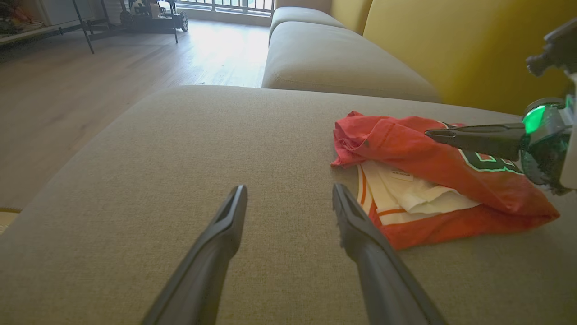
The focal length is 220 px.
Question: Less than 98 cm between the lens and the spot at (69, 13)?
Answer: Nope

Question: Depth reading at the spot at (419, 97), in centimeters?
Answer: 68.7 cm

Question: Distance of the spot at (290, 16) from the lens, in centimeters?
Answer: 164.2 cm

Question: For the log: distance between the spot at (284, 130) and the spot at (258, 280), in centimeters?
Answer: 20.2 cm

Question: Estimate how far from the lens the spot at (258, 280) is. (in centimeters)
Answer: 17.1 cm

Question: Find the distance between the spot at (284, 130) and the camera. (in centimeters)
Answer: 32.1 cm

